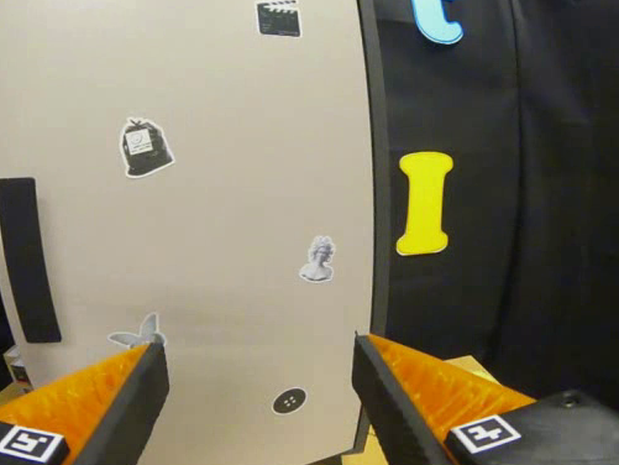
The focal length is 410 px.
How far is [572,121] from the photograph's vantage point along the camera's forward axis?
0.886 m

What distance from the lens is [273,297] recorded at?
0.389 m

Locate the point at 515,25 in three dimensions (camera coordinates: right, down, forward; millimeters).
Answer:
(702, -696, 984)

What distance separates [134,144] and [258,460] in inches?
17.97

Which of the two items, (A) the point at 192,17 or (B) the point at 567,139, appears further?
(B) the point at 567,139

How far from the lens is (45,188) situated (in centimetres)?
27.0

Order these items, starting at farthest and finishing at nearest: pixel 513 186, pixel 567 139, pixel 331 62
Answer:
pixel 513 186
pixel 567 139
pixel 331 62

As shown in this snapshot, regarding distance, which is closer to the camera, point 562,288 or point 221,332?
point 221,332

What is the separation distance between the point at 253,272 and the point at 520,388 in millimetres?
1228

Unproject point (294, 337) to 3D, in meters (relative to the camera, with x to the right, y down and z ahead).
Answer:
(-0.013, 0.127, 0.410)

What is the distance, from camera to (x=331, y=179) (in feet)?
1.269

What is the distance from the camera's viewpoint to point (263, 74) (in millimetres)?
337

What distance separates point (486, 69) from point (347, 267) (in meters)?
0.958

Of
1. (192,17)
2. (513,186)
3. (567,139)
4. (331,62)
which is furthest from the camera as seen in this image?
(513,186)

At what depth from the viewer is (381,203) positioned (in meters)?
0.404

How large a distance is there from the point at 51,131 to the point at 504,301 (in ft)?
4.418

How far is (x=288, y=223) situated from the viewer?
379 mm

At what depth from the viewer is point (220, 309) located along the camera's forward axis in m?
0.368

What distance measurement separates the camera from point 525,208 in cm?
111.5

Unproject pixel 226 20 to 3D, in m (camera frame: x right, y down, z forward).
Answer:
(-0.072, -0.220, 0.309)

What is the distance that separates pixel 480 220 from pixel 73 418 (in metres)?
1.188

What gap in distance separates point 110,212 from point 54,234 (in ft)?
0.179

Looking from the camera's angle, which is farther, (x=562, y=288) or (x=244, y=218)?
(x=562, y=288)
